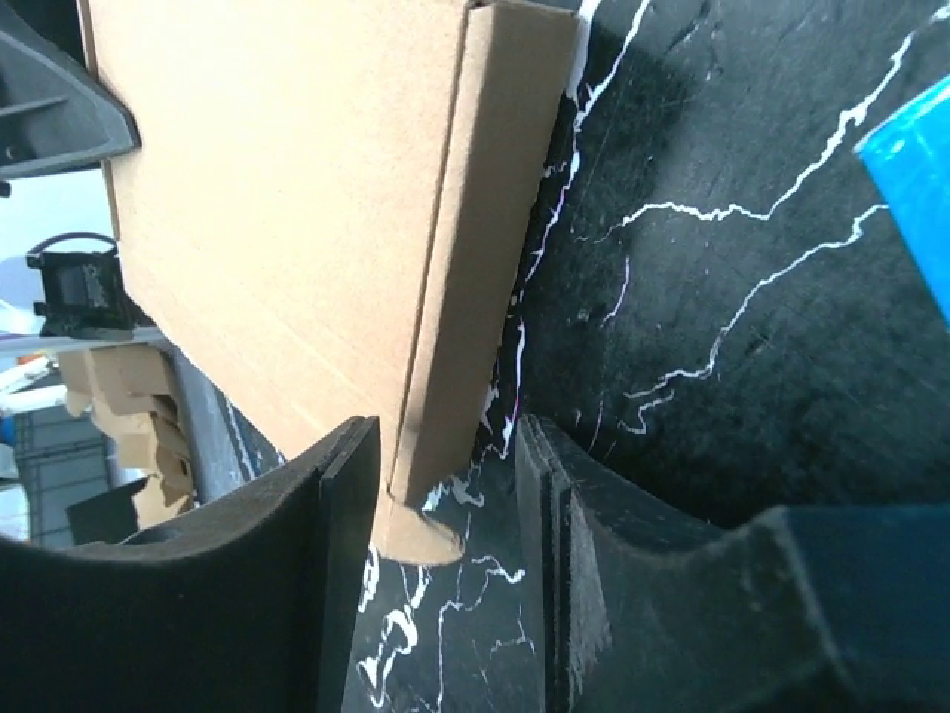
### If you ran np.flipud on the photo, which side would the box located at column 324, row 196 appear on, left or right?
left

### Would a gripper starting at the right edge of the image have more or less risk of hitting the small blue block located at column 906, row 155 than one at the left edge?
more

